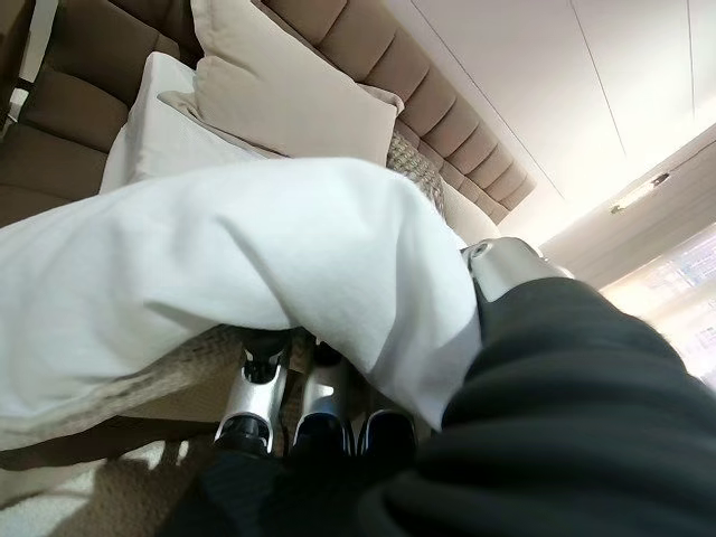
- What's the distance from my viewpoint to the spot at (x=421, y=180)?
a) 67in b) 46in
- b
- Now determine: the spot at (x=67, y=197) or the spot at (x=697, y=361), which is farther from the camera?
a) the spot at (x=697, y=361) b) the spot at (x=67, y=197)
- a
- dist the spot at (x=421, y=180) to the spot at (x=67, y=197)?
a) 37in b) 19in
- a
